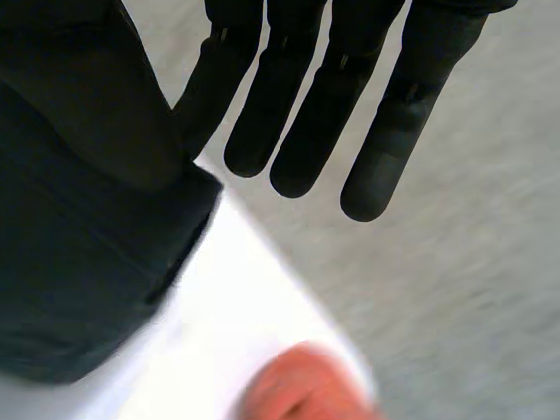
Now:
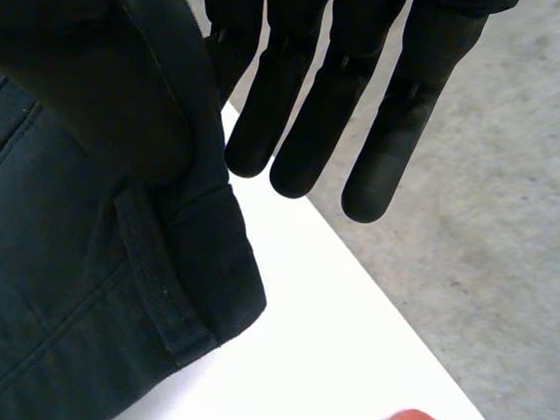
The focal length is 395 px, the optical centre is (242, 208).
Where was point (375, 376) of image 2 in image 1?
[261, 315]
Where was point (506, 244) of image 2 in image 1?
hidden
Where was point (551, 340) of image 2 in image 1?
[417, 271]
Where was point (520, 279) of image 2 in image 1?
[393, 214]
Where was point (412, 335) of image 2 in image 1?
[293, 280]
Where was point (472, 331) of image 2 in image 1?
[349, 271]
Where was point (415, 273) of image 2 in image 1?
[296, 216]
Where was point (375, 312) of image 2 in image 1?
[257, 255]
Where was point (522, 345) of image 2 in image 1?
[393, 279]
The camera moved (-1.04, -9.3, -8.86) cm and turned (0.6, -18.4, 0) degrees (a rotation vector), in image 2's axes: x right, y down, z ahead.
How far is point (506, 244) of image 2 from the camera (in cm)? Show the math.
Same point in image 1: hidden, so can't triangulate
Depth ≈ 58.2 cm
